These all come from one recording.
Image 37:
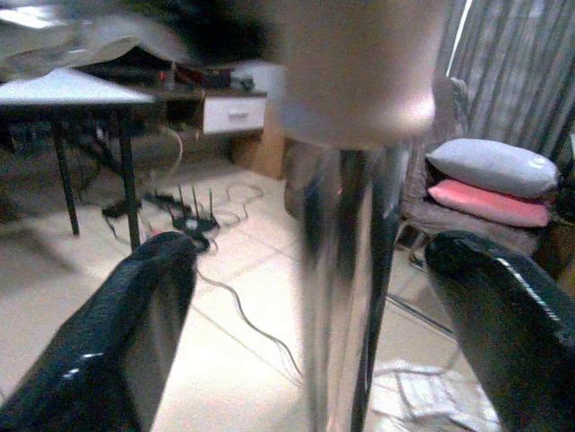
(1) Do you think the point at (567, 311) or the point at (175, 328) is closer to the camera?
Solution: point at (567, 311)
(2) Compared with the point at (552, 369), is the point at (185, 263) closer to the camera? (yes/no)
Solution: no
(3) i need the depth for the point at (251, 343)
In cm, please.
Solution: 115
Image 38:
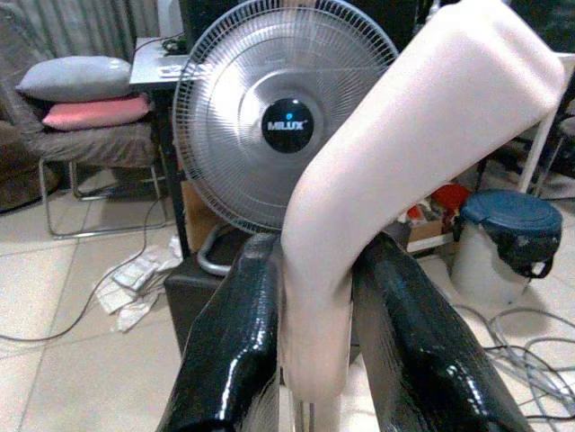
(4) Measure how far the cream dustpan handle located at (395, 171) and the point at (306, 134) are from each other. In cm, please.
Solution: 62
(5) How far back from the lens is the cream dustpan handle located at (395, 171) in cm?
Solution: 7
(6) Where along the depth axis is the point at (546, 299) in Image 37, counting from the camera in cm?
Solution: 7
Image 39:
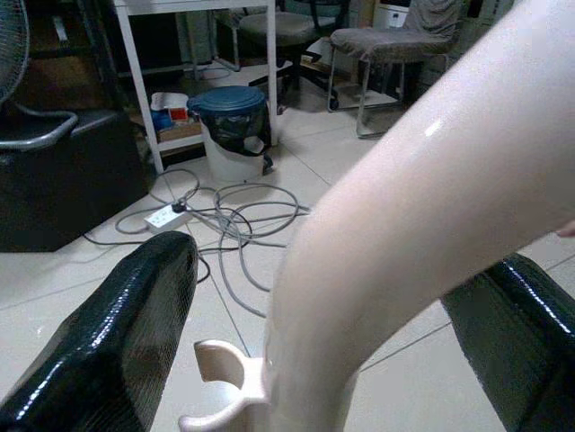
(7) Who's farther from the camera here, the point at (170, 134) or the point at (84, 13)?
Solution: point at (170, 134)
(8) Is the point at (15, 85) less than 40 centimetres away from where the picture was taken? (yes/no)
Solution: no
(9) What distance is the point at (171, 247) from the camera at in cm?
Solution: 8
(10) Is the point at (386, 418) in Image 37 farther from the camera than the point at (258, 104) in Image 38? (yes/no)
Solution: yes
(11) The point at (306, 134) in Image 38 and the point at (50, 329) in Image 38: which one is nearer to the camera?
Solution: point at (306, 134) in Image 38
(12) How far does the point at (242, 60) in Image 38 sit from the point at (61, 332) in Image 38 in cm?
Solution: 96
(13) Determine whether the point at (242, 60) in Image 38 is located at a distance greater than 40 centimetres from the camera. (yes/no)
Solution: yes
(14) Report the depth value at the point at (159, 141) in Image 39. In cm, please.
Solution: 141
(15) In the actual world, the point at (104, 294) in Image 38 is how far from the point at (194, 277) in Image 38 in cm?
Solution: 56
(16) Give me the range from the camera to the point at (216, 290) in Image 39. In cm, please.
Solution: 96
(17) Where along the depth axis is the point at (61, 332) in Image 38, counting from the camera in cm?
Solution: 108
